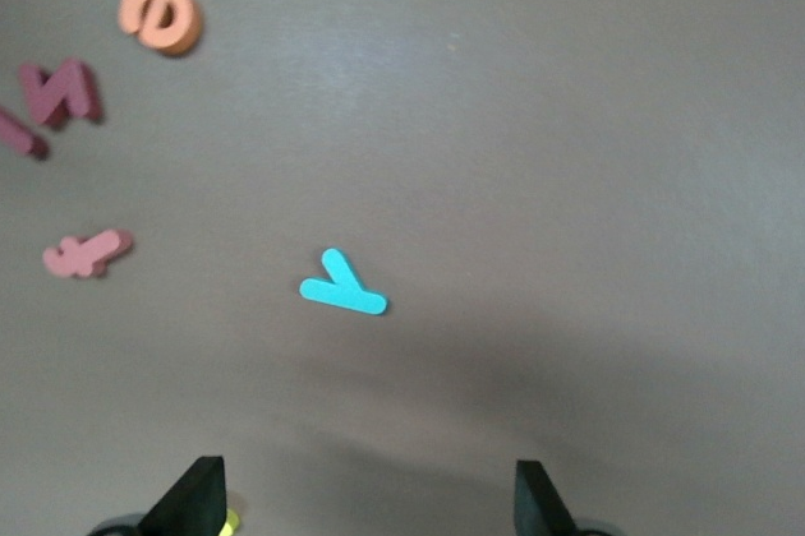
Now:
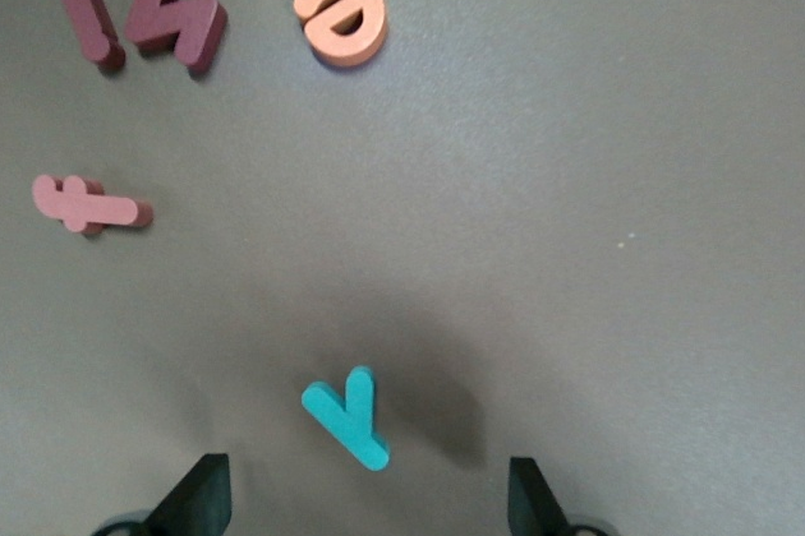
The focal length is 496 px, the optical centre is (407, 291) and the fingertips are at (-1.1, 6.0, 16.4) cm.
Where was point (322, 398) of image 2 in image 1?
[314, 284]
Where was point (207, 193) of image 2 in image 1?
[155, 196]
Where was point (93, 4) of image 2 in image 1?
[1, 114]
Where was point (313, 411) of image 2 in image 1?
[313, 299]
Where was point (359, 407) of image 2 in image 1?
[343, 275]
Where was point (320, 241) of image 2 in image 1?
[248, 181]
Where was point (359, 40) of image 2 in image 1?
[182, 21]
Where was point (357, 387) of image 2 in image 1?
[333, 262]
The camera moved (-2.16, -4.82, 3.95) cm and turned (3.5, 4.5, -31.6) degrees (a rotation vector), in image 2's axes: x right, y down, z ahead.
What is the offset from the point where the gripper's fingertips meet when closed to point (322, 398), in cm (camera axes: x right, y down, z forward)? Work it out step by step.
In image 1: (314, 284)
Lens distortion: small
With the camera's turn undone = (314, 284) rotated by (-3.5, -4.5, 31.6) degrees = (285, 254)
Disparity in y = 254 − 398 = -144 px
Pixels from centre = 254 − 291 = -37 px
Depth = (focal length × move down − pixels from centre × move ahead) / disparity = (496 × (-4.82) − (-37) × 3.95) / (-144) = (-2390.72 − (-146.15)) / (-144) = -2244.57 / (-144) = 15.6 cm
Right of the camera = (x − centre x) × depth / focal length = (322 − 407) × 15.6 / 496 = -2.7 cm
Down from the camera = (y − centre y) × depth / focal length = (398 − 291) × 15.6 / 496 = 3.4 cm
Offset = (right, down, depth) − fingertips = (-2.7, 3.4, 15.6) − (-1.1, 6.0, 16.4) = (-1.6, -2.6, -0.8) cm
Would closing now pinch that exact spot? no
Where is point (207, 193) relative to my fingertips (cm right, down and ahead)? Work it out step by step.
In image 1: (155, 196)
Lens distortion: small
With the camera's turn undone = (155, 196) rotated by (-3.5, -4.5, 31.6) degrees = (193, 92)
Disparity in y = 92 − 193 = -101 px
Pixels from centre = 92 − 291 = -199 px
Depth = (focal length × move down − pixels from centre × move ahead) / disparity = (496 × (-4.82) − (-199) × 3.95) / (-101) = (-2390.72 − (-786.05)) / (-101) = -1604.67 / (-101) = 15.9 cm
Right of the camera = (x − centre x) × depth / focal length = (207 − 407) × 15.9 / 496 = -6.4 cm
Down from the camera = (y − centre y) × depth / focal length = (193 − 291) × 15.9 / 496 = -3.1 cm
Offset = (right, down, depth) − fingertips = (-6.4, -3.1, 15.9) − (-1.1, 6.0, 16.4) = (-5.3, -9.1, -0.5) cm
Would closing now pinch that exact spot? no
